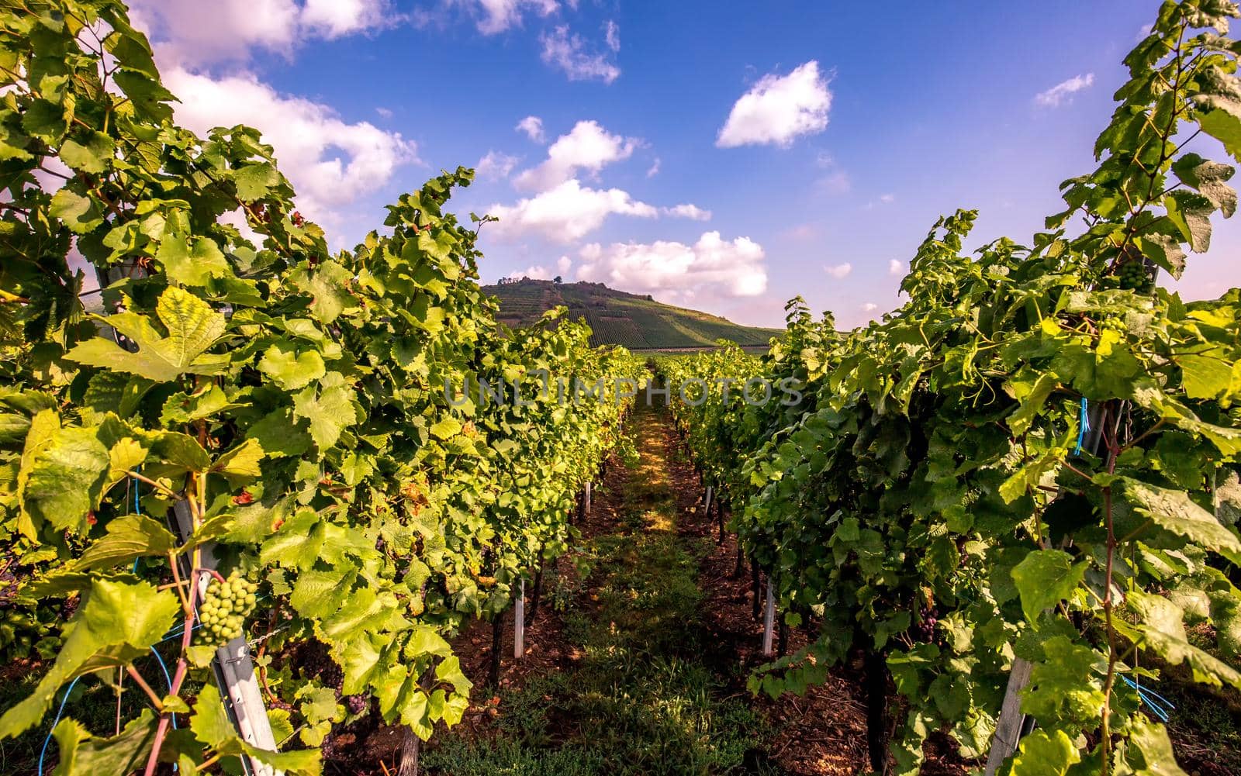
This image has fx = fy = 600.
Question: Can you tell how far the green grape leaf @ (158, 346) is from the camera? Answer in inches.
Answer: 24.8

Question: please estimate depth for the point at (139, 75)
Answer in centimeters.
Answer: 72.7

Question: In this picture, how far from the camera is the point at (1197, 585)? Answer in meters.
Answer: 0.647

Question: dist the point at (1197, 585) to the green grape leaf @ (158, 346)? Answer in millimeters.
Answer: 1145

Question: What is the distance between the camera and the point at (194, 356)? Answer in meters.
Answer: 0.651

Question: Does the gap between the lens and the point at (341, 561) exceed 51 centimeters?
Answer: yes

